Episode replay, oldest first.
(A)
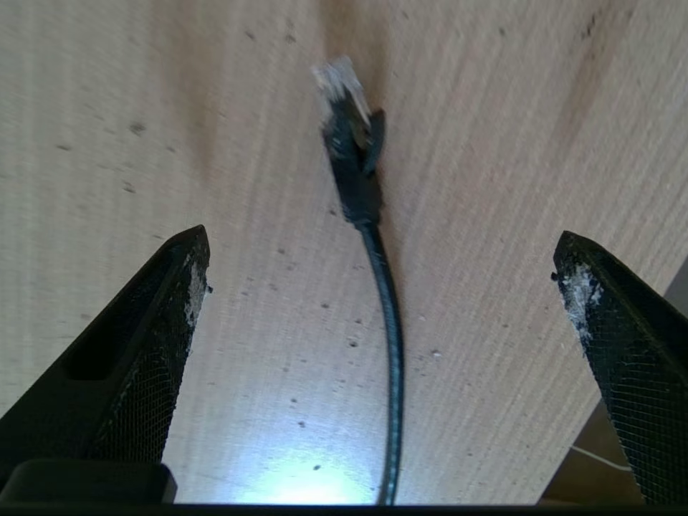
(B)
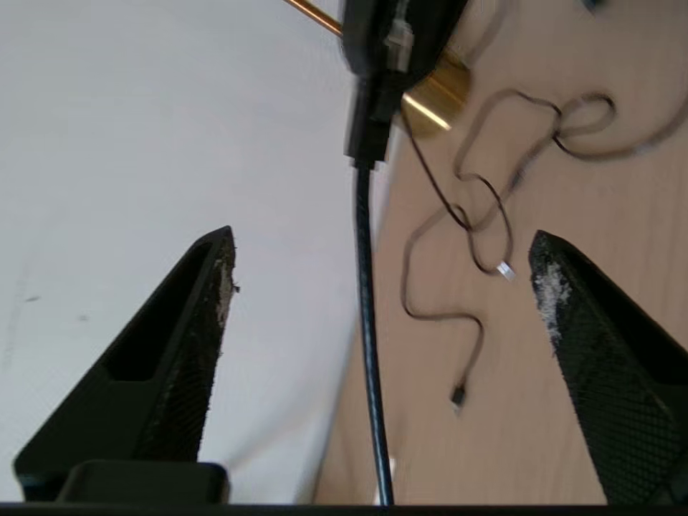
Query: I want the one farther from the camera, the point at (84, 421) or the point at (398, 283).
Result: The point at (398, 283).
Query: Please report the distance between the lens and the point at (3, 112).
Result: 42.4 cm.
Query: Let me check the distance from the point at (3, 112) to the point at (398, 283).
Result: 45.3 cm.
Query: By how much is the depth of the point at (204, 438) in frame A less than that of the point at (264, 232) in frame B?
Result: 40.5 cm.
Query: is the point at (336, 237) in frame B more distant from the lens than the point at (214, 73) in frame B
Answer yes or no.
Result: Yes.
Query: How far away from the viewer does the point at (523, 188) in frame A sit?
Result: 13.3 cm.
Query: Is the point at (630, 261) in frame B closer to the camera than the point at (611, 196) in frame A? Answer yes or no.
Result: No.
